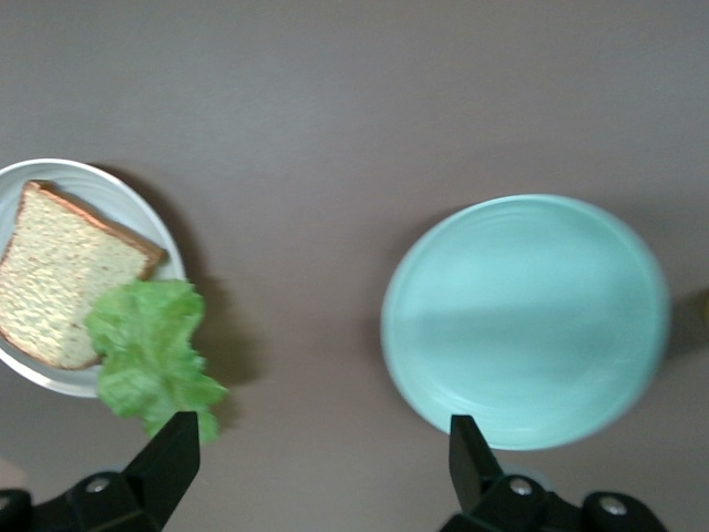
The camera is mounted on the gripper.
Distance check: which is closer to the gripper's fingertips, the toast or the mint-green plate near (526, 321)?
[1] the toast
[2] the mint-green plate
2
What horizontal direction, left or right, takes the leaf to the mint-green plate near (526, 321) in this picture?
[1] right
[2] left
1
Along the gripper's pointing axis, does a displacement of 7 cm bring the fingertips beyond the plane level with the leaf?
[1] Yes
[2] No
2
